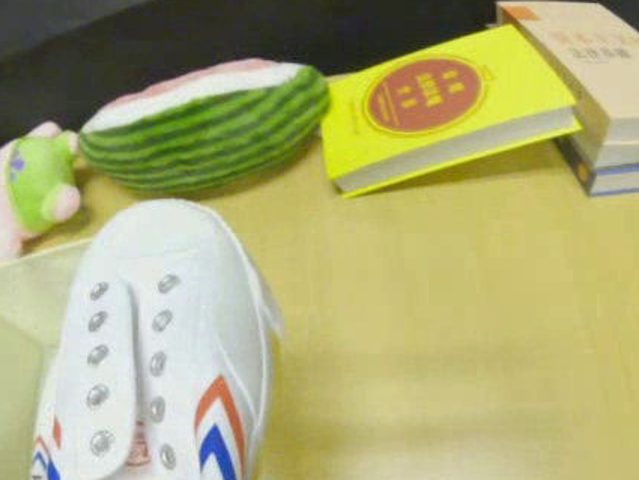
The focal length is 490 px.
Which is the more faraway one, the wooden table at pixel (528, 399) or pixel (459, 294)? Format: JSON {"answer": "pixel (459, 294)"}
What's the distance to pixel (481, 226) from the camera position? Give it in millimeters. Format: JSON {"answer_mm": 245}
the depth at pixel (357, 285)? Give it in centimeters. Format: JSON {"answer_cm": 22.9}
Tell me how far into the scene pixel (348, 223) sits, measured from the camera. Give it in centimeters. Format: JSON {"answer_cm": 25.4}
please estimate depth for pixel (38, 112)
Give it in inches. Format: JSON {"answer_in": 15.1}
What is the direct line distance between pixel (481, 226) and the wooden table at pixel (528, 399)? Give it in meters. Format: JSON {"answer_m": 0.104}
